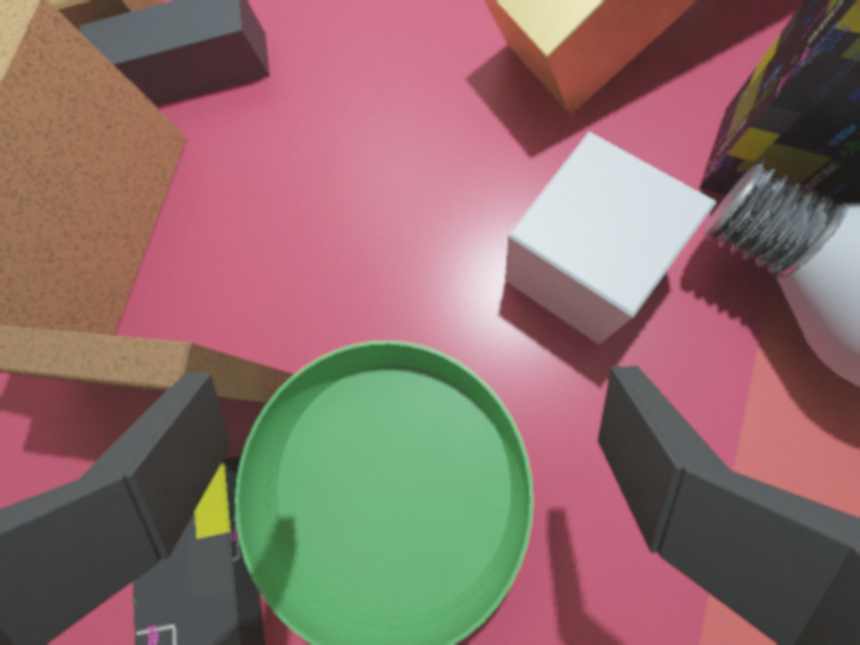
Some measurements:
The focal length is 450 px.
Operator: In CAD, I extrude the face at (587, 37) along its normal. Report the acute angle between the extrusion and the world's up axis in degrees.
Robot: 90
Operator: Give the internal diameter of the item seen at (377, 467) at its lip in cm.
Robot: 9.3
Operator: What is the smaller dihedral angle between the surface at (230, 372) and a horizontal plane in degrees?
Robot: 90
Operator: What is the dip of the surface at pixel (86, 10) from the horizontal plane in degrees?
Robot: 89
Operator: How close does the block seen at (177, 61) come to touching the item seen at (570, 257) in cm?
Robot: 14.9
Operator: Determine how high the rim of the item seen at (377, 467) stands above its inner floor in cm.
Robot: 1.8
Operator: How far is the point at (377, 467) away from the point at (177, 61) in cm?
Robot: 19.4
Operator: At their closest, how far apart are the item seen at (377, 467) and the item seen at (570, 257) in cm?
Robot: 3.8
